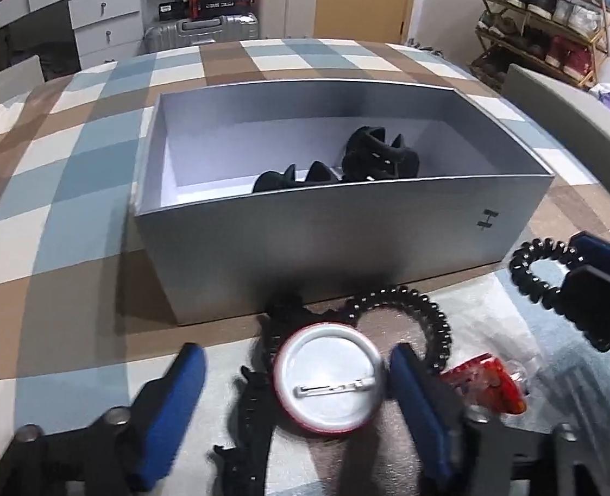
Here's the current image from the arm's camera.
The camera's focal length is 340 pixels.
Could you estimate how far the spot at (31, 420) is from the camera, in inches? Reply in plain English.
In camera coordinates, the spot at (31, 420) has a depth of 3.7 inches.
Say how much deeper the spot at (83, 75) sits than the spot at (257, 467). (in inches) Reply in plain English.
Measured from the camera, the spot at (83, 75) sits behind the spot at (257, 467) by 10.3 inches.
Depth estimate for the spot at (23, 342), please. (in inches) Reply in plain English.
From the viewpoint of this photo, the spot at (23, 342) is 4.6 inches away.
The spot at (145, 242) to the spot at (257, 467), how far, in inches? Reply in plain English.
From the spot at (145, 242) to the spot at (257, 467) it is 3.2 inches.
i need the depth for the spot at (145, 242)
(in inches) Reply in plain English.
The camera is separated from the spot at (145, 242) by 3.7 inches.
For the log: distance between the spot at (23, 342) and the spot at (83, 75), in inches? Reply in plain English.
As the crow flies, the spot at (23, 342) to the spot at (83, 75) is 16.5 inches.
How far off is the spot at (207, 294) from the spot at (31, 420), in inches? Reply in plain English.
As the crow flies, the spot at (31, 420) to the spot at (207, 294) is 4.0 inches.
What's the camera's distance to the spot at (314, 415), in inches? Reply in plain English.
Judging by eye, the spot at (314, 415) is 4.1 inches from the camera.
